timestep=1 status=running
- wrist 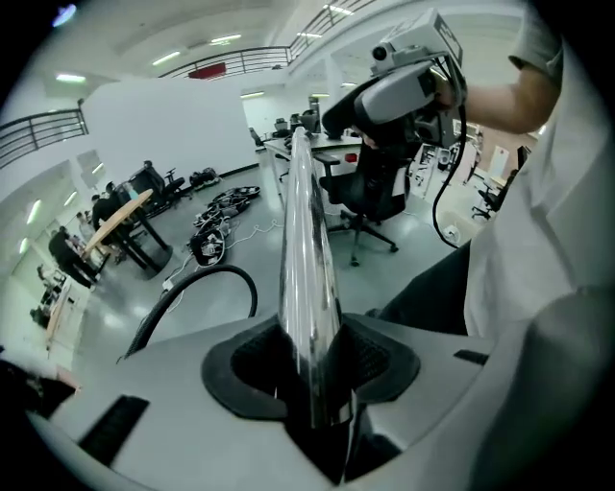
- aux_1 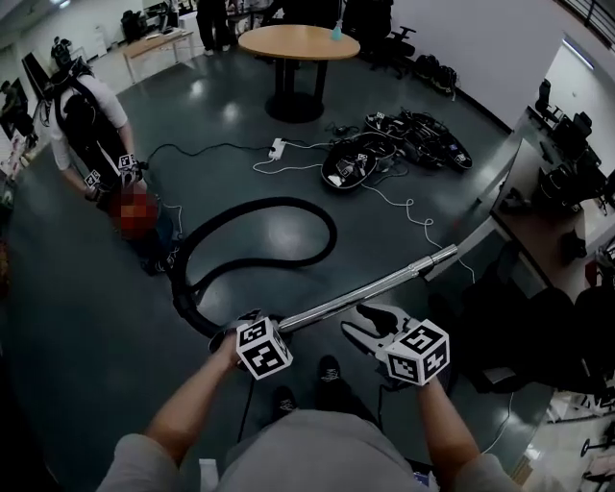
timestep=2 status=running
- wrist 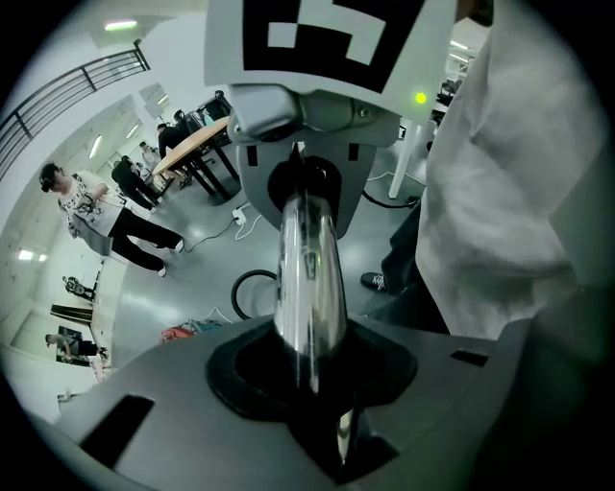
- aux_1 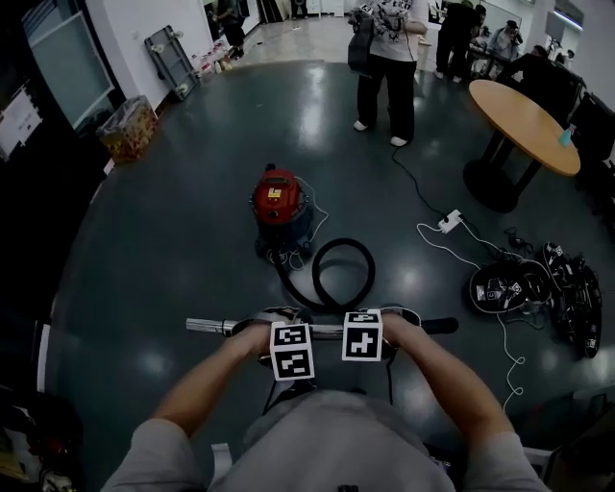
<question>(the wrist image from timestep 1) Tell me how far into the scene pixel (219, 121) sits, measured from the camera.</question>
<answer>It's about 8.0 ft away.</answer>
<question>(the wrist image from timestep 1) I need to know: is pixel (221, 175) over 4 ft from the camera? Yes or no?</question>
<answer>yes</answer>
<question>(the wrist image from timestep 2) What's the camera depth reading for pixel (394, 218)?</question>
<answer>Pixel (394, 218) sits about 3.5 ft away.</answer>
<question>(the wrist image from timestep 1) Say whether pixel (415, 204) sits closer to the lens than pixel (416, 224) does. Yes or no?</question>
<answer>no</answer>
